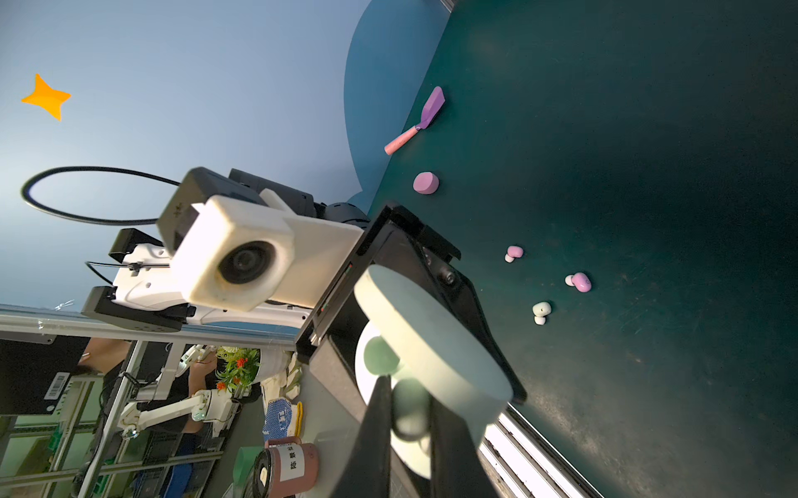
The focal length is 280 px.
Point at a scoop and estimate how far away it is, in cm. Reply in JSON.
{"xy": [436, 99], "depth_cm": 65.0}
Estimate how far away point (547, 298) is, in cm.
36.0
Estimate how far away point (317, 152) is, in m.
0.723
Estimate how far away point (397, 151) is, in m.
0.760
